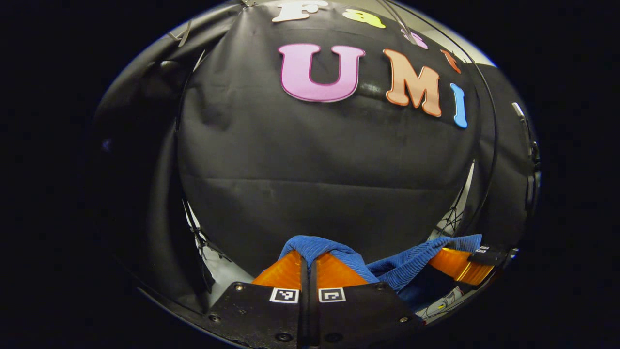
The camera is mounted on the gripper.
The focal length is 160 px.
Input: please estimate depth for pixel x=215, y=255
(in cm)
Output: Roughly 71.4 cm from the viewpoint.
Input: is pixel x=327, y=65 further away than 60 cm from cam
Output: No
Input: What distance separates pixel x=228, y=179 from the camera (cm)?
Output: The depth is 42.5 cm.
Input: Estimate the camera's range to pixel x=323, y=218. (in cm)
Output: Roughly 49.6 cm.
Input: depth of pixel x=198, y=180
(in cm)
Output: It's 40.3 cm away.
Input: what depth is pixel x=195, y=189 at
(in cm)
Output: Pixel x=195, y=189 sits about 40.9 cm away.
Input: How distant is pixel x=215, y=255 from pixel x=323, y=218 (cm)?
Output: Best guess: 77.6 cm.
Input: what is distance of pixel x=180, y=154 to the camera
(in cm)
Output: Close to 36.9 cm.
